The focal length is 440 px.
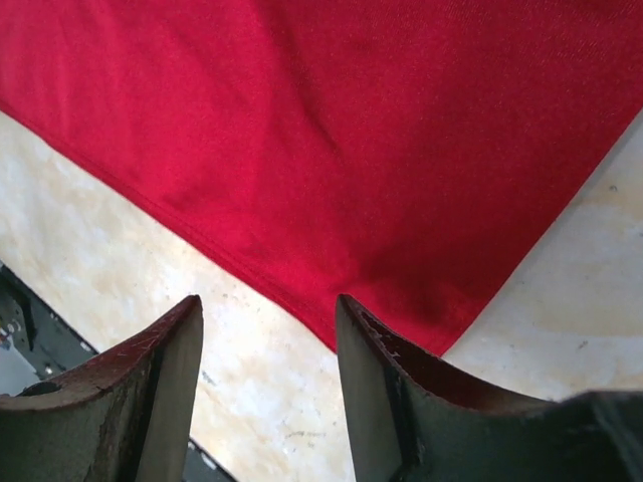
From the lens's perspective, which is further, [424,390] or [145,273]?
[145,273]

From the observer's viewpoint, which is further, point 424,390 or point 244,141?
point 244,141

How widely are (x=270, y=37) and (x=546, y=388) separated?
5.90 inches

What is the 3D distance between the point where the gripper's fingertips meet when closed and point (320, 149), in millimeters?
58

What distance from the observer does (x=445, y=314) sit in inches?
6.16

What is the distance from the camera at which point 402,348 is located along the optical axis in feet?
0.322

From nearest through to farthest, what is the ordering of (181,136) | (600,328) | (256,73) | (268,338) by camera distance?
(600,328) < (256,73) < (181,136) < (268,338)

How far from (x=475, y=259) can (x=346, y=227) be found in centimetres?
4.6

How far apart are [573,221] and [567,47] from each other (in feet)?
0.148

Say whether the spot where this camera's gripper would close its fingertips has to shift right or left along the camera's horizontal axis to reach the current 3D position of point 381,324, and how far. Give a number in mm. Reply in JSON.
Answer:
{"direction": "right", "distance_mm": 34}

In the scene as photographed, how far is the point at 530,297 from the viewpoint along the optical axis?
0.140 metres

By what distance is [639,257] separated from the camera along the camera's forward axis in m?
0.121

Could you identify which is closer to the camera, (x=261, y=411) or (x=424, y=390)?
(x=424, y=390)

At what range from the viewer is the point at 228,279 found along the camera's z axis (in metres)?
0.214

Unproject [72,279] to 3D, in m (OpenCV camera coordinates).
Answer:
(-0.189, 0.029, 0.312)

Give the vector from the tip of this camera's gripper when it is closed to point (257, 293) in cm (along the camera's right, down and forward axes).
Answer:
(-1.3, 0.4, 5.9)

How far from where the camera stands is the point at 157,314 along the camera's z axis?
265mm

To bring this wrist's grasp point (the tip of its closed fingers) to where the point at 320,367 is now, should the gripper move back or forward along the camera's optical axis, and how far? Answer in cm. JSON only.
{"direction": "forward", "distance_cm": 5.5}

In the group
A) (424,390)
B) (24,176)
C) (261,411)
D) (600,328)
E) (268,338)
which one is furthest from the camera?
(24,176)

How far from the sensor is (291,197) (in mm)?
171

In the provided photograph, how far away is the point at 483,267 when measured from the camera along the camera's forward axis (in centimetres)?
14.3

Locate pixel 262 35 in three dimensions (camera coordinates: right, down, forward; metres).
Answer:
(-0.021, -0.072, 0.151)

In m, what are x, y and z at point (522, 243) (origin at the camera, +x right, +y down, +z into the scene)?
(0.059, 0.001, 0.134)

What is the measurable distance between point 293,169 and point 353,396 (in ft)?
0.286

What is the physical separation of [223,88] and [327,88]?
0.047 metres

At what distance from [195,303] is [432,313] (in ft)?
0.274

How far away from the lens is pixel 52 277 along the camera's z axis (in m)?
0.330
